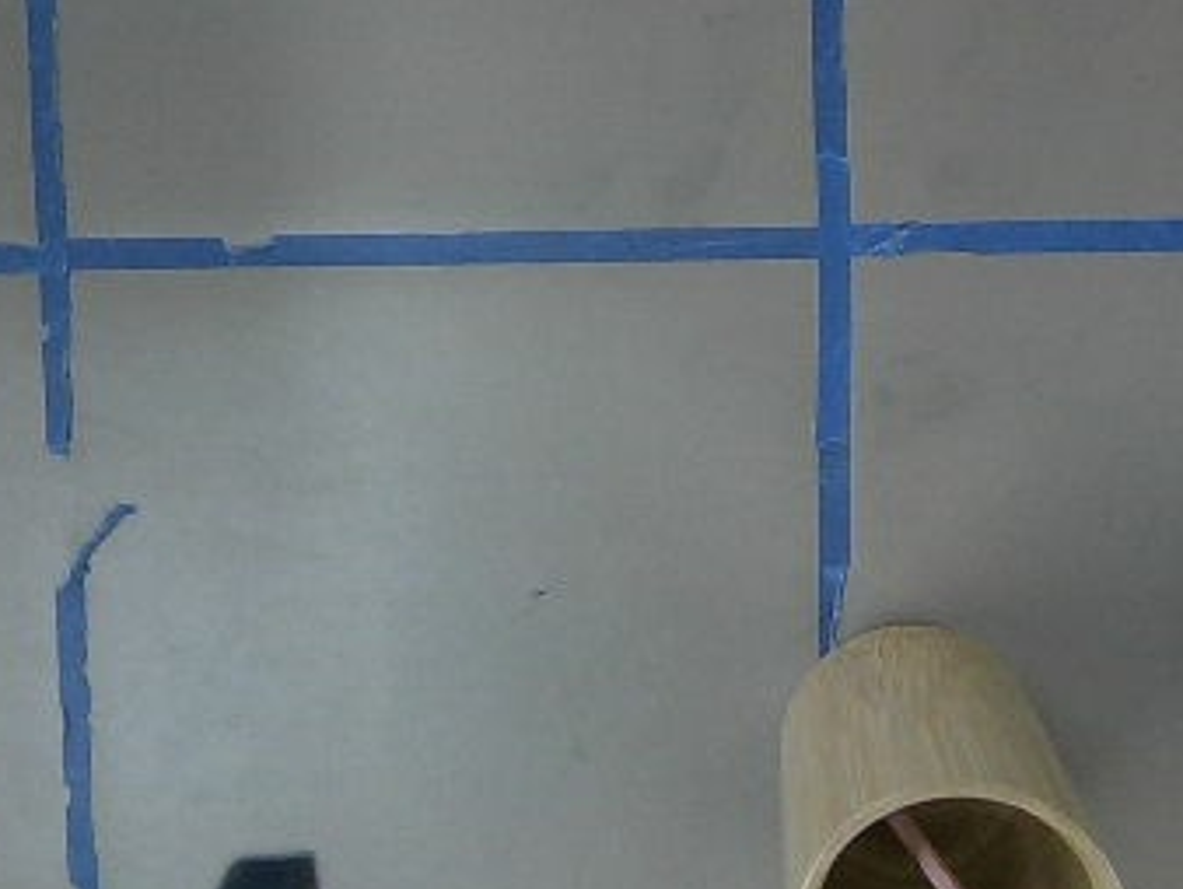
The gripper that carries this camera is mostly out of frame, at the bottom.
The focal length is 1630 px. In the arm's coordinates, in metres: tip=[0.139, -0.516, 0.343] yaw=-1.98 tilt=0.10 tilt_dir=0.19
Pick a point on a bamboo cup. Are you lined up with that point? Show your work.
Bamboo cup: pixel (915, 722)
Going straight down, the gripper lands at: (795, 452)
Gap right in the picture ≈ 0.029 m
Gap up in the picture ≈ -0.059 m
Picture right, in the arm's axes = (cos(yaw), sin(yaw)) = (cos(-1.98), sin(-1.98)) = (-0.398, -0.917)
Picture up, in the arm's axes = (-sin(yaw), cos(yaw)) = (0.917, -0.398)
Move = gap right × picture right + gap up × picture up = 0.029 × (-0.398, -0.917) + (-0.059) × (0.917, -0.398) = (-0.066, -0.003) m
New position = tip + move = (0.139, -0.516) + (-0.066, -0.003) = (0.073, -0.519) m
Distance to move = √((-0.066)² + (-0.003)²) = 0.066 m
Lined up (within 0.02 m)? 0.066 ≥ 0.02, so no
